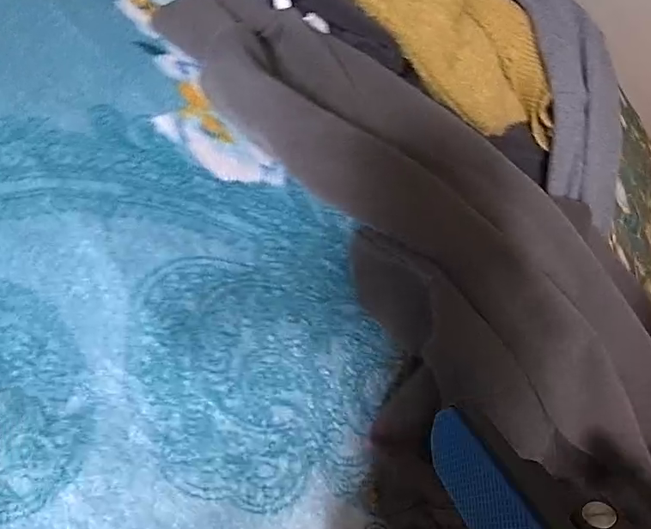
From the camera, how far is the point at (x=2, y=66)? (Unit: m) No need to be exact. 0.22 metres
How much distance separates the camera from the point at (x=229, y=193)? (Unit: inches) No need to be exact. 11 inches
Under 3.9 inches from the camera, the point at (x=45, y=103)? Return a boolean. False
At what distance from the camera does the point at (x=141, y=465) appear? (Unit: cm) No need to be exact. 18 centimetres
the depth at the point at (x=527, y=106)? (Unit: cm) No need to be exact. 42 centimetres
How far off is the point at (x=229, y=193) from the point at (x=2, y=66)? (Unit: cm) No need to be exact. 14 centimetres
